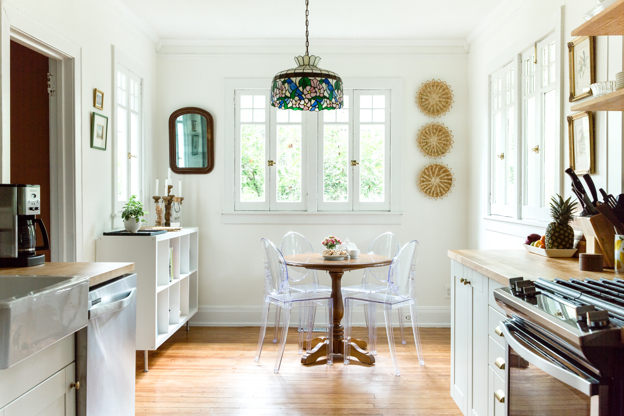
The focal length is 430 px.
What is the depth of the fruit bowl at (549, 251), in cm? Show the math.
Edges: (523, 246), (576, 251)
Actual size ≈ 25.3 cm
Size in the image = √((576 - 523)² + (251 - 246)²) = 53 px
Distance = focal length × actual size / size in the image = 430 × 25.3 / 53 = 205.3 cm
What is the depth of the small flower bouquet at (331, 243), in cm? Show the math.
Edges: (326, 248), (337, 237)
Actual size ≈ 12.0 cm
Size in the image = √((337 - 326)² + (248 - 237)²) = 16 px
Distance = focal length × actual size / size in the image = 430 × 12.0 / 16 = 322.5 cm
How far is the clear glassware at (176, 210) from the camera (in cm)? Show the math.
Edges: (178, 196), (174, 226)
Actual size ≈ 27.3 cm
Size in the image = √((178 - 174)² + (226 - 196)²) = 30 px
Distance = focal length × actual size / size in the image = 430 × 27.3 / 30 = 391.3 cm
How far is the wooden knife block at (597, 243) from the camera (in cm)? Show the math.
Edges: (592, 215), (608, 267)
Actual size ≈ 22.0 cm
Size in the image = √((608 - 592)² + (267 - 215)²) = 54 px
Distance = focal length × actual size / size in the image = 430 × 22.0 / 54 = 175.2 cm
